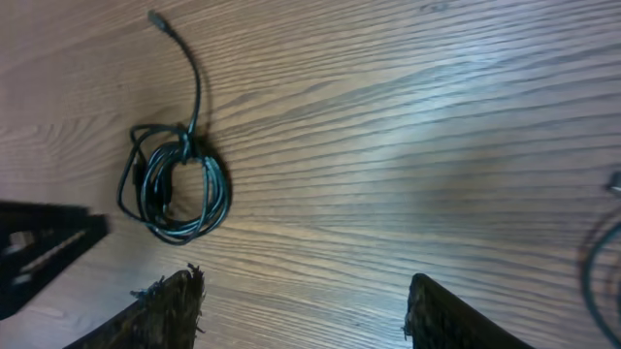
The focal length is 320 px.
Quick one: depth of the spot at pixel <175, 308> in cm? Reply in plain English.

The distance between the lens and the spot at pixel <175, 308> is 7.5 cm.

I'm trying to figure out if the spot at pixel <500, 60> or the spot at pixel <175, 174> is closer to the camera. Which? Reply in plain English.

Out of the spot at pixel <500, 60> and the spot at pixel <175, 174>, closest to the camera is the spot at pixel <500, 60>.

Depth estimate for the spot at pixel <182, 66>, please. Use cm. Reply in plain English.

The depth of the spot at pixel <182, 66> is 31.1 cm.

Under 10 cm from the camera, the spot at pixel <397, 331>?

no

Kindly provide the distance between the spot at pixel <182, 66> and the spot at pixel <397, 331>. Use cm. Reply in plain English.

The straight-line distance between the spot at pixel <182, 66> and the spot at pixel <397, 331> is 31.0 cm.

